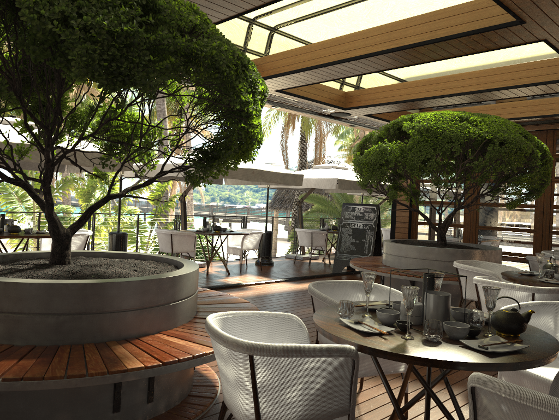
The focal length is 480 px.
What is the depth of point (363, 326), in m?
2.277
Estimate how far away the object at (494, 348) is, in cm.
209.3
